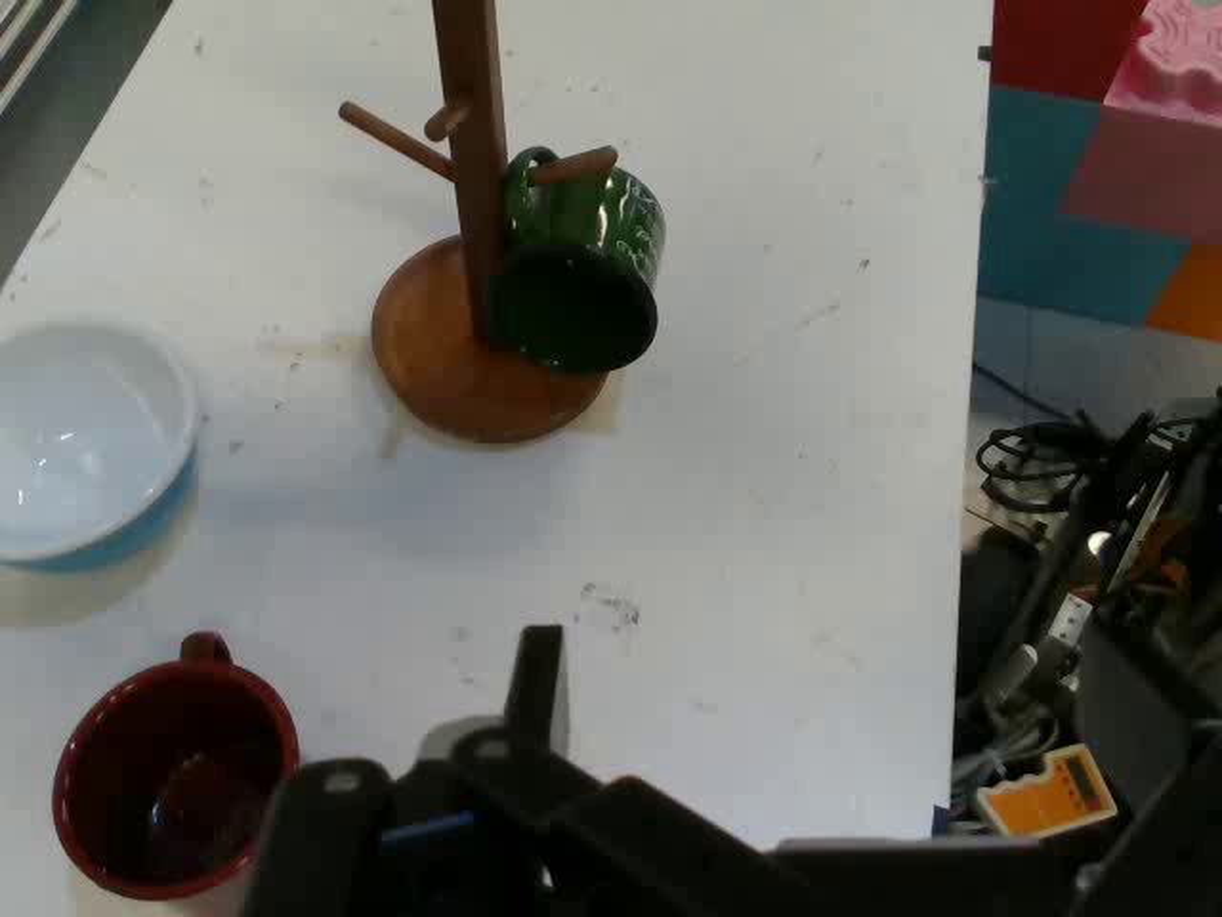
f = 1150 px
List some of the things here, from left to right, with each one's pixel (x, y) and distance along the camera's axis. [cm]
- light blue bowl: [98, 421], 64.4 cm
- dark red mug: [163, 789], 55.5 cm
- wooden mug tree: [434, 342], 68.8 cm
- green mug: [571, 291], 60.7 cm
- black cable: [1039, 449], 117.0 cm
- pink plastic object: [1152, 159], 120.6 cm

